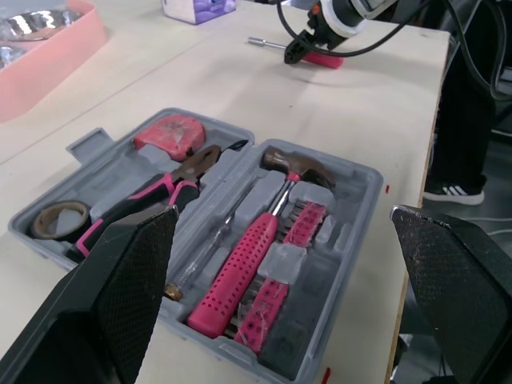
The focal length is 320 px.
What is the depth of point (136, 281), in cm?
7.0
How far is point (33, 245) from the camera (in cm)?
22.3
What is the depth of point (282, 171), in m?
0.294
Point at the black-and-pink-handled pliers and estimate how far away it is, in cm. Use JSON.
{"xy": [177, 186], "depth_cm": 26.6}
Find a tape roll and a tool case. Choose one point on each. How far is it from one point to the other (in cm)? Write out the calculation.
Tape roll: pixel (40, 228), depth ~ 24.4 cm
Tool case: pixel (315, 270), depth ~ 22.6 cm
Difference in the image plane ~ 21.4 cm
Depth difference = 24.4 - 22.6 = 1.8 cm
Total distance = sqrt(difference in the image plane**2 + depth difference**2) = sqrt(21.4**2 + 1.8**2) = 21.5 cm
